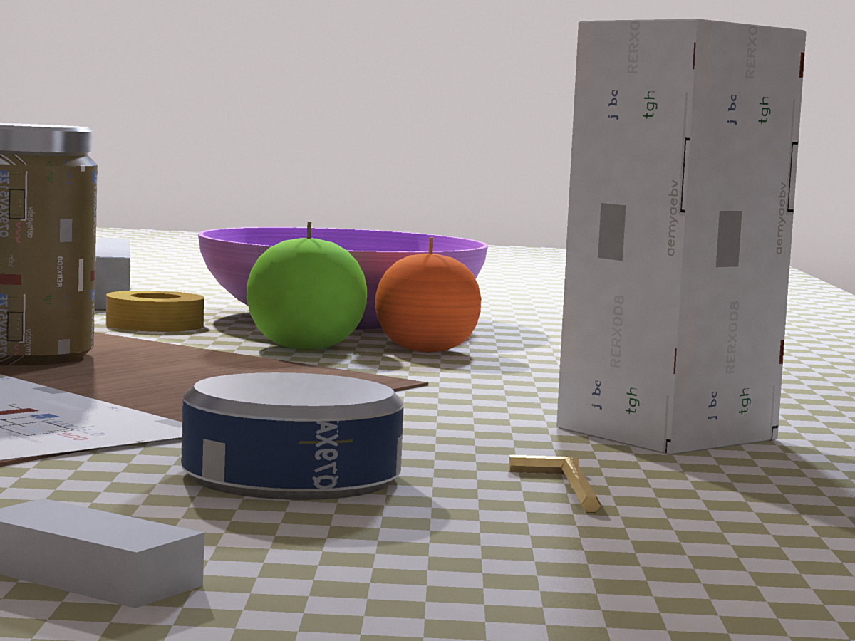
### Given 280 mm, is the block at (99,553) nearer the camera than that? Return a boolean.
false

### For the can at (291,435) and the spot at pixel (451,306), which is farther from the camera?
I'd go with the spot at pixel (451,306).

### Report the depth value at the hex key at (558,468). Report lengths in millimeters.
I'd say 685 mm.

